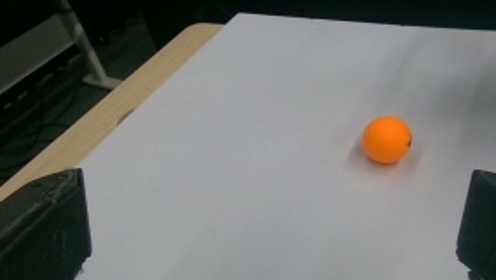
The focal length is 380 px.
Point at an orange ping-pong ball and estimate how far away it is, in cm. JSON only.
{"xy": [386, 135], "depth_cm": 31.1}
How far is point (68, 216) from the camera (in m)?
0.076
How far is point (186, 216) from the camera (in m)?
0.340
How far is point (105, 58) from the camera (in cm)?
211.5
